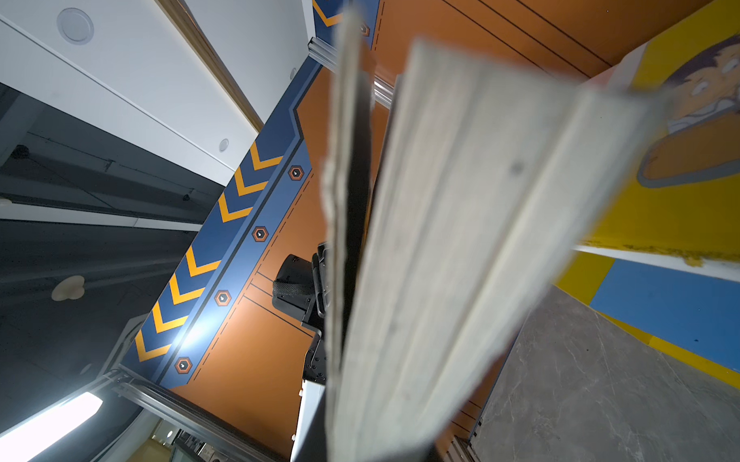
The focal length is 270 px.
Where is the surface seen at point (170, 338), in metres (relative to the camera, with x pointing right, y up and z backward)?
(-0.553, -0.279, -0.755)

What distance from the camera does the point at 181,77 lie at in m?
1.75

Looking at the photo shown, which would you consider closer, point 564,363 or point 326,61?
point 564,363

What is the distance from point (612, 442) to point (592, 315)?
234 millimetres

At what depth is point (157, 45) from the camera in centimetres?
150.2

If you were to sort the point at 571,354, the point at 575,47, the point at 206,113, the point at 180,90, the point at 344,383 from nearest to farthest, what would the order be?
the point at 344,383 < the point at 575,47 < the point at 571,354 < the point at 180,90 < the point at 206,113

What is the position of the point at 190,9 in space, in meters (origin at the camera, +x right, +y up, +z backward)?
(-1.064, 1.234, -1.562)

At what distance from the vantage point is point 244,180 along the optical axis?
2.574 ft

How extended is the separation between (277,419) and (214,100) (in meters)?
2.23

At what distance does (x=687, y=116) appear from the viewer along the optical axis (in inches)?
5.58

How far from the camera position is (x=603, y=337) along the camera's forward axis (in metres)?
0.59

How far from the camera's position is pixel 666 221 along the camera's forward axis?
0.13m

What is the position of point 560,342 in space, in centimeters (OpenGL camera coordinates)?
(45.9, -25.1, -67.1)

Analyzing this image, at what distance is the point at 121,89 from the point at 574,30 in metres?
2.03

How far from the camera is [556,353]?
0.67m

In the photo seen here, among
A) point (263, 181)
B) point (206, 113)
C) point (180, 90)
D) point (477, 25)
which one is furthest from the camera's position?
point (206, 113)

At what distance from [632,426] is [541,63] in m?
0.61

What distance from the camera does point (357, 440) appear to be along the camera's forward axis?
0.06 m

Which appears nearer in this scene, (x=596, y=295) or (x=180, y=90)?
(x=596, y=295)

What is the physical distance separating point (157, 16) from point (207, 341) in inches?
65.66

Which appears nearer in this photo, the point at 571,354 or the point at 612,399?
the point at 612,399

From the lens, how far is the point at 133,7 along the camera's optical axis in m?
1.29

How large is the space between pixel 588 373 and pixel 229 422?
2.922 feet
